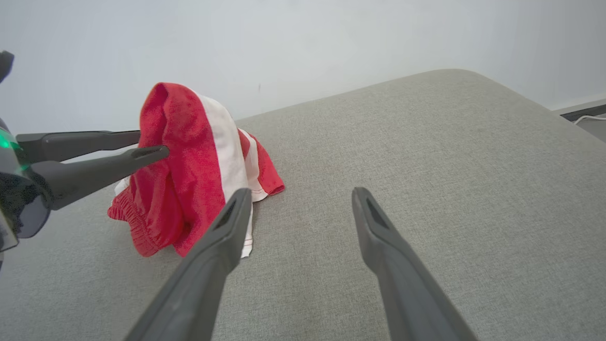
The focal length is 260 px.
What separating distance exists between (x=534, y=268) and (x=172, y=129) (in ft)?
1.022

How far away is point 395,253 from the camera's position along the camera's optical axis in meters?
0.076

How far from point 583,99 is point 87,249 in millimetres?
1230

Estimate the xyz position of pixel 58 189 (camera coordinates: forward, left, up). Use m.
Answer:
(0.136, 0.132, -0.010)

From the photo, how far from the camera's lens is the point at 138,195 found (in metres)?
0.233

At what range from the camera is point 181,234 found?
0.844 feet

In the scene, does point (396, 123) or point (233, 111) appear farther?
point (233, 111)

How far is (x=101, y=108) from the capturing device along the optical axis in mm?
616

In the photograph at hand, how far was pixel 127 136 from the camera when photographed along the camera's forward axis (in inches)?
8.73

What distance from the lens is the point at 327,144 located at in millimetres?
349

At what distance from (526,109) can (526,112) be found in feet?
0.033

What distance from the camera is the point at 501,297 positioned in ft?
0.616

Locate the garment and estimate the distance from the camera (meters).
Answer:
(191, 153), 0.226 meters

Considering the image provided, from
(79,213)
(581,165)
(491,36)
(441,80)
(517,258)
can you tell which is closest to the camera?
(517,258)

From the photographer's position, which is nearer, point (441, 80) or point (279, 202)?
point (279, 202)

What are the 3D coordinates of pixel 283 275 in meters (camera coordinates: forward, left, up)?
(0.230, 0.018, -0.094)

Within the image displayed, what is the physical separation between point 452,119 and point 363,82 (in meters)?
0.330

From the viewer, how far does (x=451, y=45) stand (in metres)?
0.592
